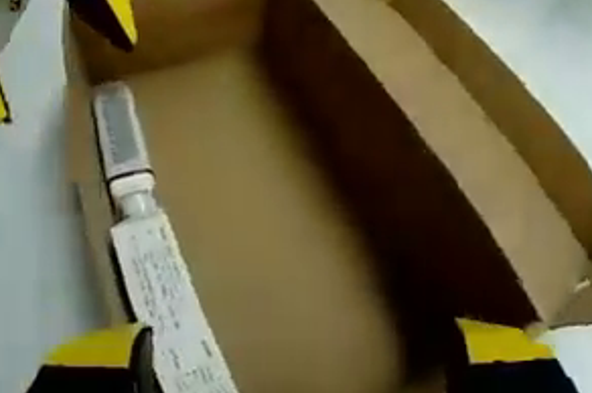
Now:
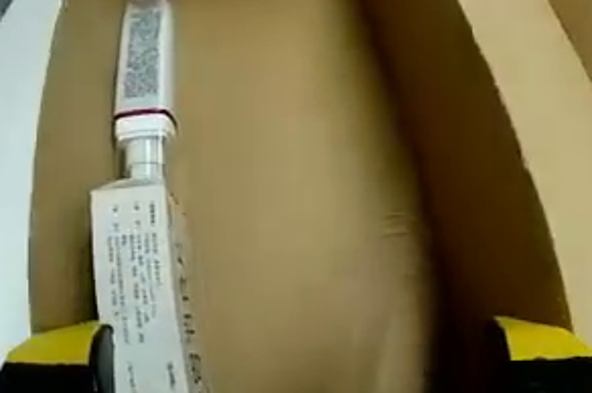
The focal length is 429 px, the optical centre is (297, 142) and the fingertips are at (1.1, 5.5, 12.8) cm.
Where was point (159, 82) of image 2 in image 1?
[138, 149]
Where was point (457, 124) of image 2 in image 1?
[378, 145]
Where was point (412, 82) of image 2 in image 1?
[334, 122]
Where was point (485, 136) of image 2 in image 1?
[401, 150]
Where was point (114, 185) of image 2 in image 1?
[127, 222]
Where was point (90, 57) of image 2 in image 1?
[88, 134]
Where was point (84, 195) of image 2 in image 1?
[102, 236]
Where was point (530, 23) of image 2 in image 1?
[412, 57]
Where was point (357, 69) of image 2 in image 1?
[290, 120]
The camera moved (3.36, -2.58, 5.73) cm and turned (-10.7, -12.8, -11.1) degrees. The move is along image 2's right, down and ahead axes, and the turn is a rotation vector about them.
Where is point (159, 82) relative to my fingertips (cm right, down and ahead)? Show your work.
Match in image 1: (138, 149)
Lens distortion: small
Without the rotation = (138, 149) rotated by (10.7, 12.8, 11.1) degrees = (247, 49)
Disparity in x = 247 - 159 = 88 px
Pixels from centre = 247 - 297 = -50 px
Depth = (focal length × move right - pixels from centre × move ahead) / disparity = (429 × 3.36 - (-50) × 5.73) / 88 = (1441.44 - (-286.5)) / 88 = 1727.94 / 88 = 19.6 cm
Right of the camera ≈ -6.7 cm
Down from the camera ≈ -2.9 cm
From the fingertips = (right, down, depth) - fingertips = (-6.7, -2.9, 19.6) - (1.1, 5.5, 12.8) = (-7.8, -8.4, 6.8) cm
Would closing now pinch that exact spot? no
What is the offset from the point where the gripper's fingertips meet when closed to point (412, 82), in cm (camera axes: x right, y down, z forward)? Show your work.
Match in image 1: (334, 122)
Lens distortion: too large to triangulate
Depth ≈ 20.3 cm
Right of the camera ≈ 5.6 cm
Down from the camera ≈ -3.0 cm
From the fingertips = (right, down, depth) - fingertips = (5.6, -3.0, 20.3) - (1.1, 5.5, 12.8) = (4.5, -8.5, 7.5) cm
Would closing now pinch that exact spot? no
